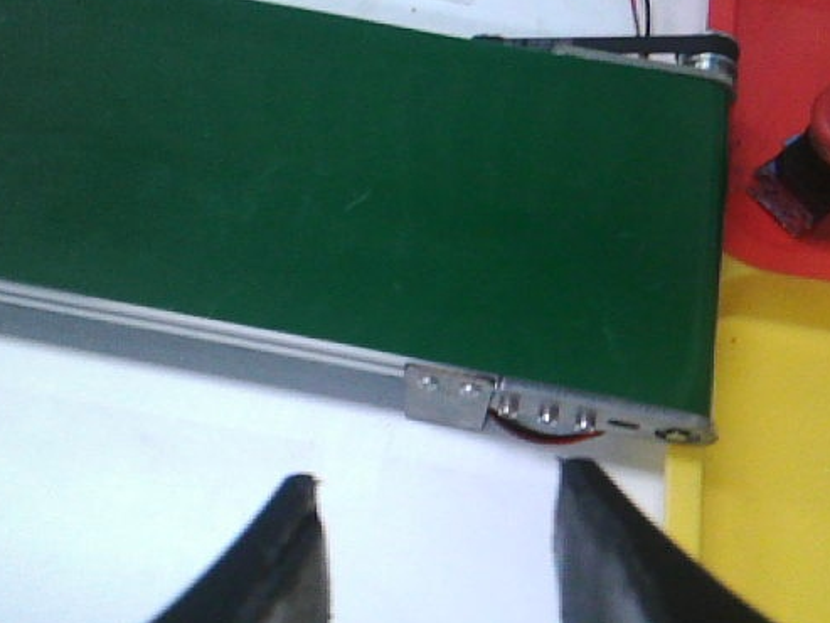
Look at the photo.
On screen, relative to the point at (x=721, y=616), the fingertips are higher.
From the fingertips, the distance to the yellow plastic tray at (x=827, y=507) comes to 29.0 cm.
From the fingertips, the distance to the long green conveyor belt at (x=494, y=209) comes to 21.8 cm.
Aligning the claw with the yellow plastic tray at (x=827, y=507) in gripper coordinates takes 16.2 cm to the right and 13.2 cm down.
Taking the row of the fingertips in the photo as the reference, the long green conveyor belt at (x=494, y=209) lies above it.
